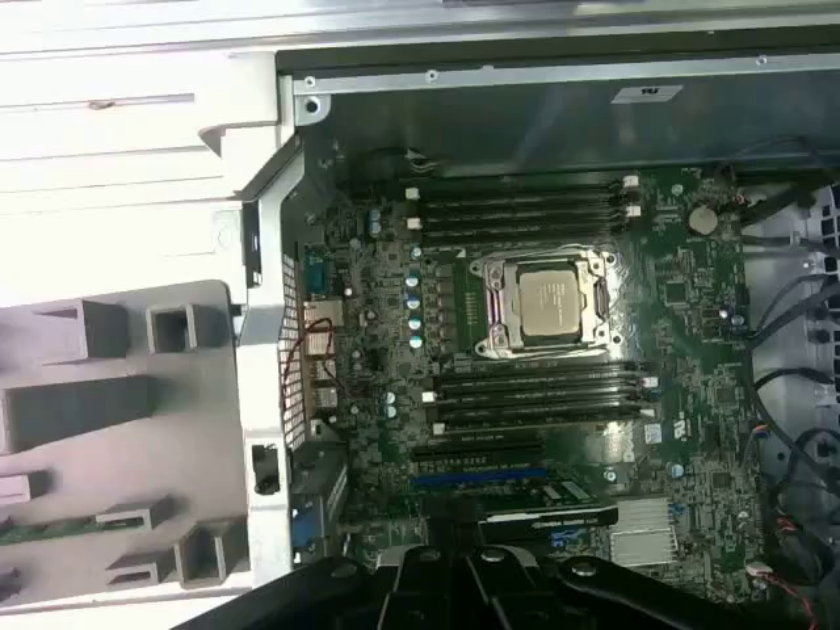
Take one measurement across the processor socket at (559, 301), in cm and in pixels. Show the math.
True size ≈ 8.3 cm
Opposite edges: (487, 306), (607, 299)
Size in the image = √((607 − 487)² + (306 − 299)²) = 120 px
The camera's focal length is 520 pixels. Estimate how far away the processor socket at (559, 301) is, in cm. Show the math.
Distance = focal length × true size / size in the image = 520 × 8.3 / 120 = 36.0 cm
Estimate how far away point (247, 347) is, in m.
0.204
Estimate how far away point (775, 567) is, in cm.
35.1
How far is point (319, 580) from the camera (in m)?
0.105
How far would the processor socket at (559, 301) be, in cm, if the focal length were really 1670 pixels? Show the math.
Distance = focal length × true size / size in the image = 1670 × 8.3 / 120 = 115.5 cm
